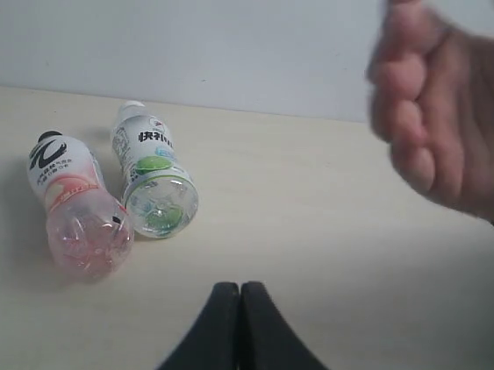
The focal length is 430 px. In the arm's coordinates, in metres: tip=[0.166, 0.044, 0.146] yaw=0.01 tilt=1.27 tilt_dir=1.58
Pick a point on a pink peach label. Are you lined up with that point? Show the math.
Pink peach label: pixel (72, 186)
Where the gripper would land if it went straight down: below the image
Gap right in the image ≈ -0.133 m
Gap up in the image ≈ 0.214 m
Image right, in the arm's axes = (cos(yaw), sin(yaw)) = (cos(0.01), sin(0.01)) = (1.000, 0.010)
Image up, in the arm's axes = (-sin(yaw), cos(yaw)) = (-0.010, 1.000)
Move = gap right × image right + gap up × image up = -0.133 × (1.000, 0.010) + 0.214 × (-0.010, 1.000) = (-0.135, 0.213) m
Goal = tip + move = (0.166, 0.044) + (-0.135, 0.213) = (0.031, 0.257) m
Distance to move = √((-0.135)² + 0.213²) = 0.252 m
Lined up (within 0.02 m)? 0.252 ≥ 0.02, so no
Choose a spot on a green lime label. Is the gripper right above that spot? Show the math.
Green lime label: pixel (153, 175)
Where the gripper would land if it went straight down: below the image
Gap right in the image ≈ -0.068 m
Gap up in the image ≈ 0.224 m
Image right, in the arm's axes = (cos(yaw), sin(yaw)) = (cos(0.01), sin(0.01)) = (1.000, 0.010)
Image up, in the arm's axes = (-sin(yaw), cos(yaw)) = (-0.010, 1.000)
Move = gap right × image right + gap up × image up = -0.068 × (1.000, 0.010) + 0.224 × (-0.010, 1.000) = (-0.070, 0.223) m
Goal = tip + move = (0.166, 0.044) + (-0.070, 0.223) = (0.096, 0.267) m
Distance to move = √((-0.070)² + 0.223²) = 0.234 m
Lined up (within 0.02 m)? 0.234 ≥ 0.02, so no
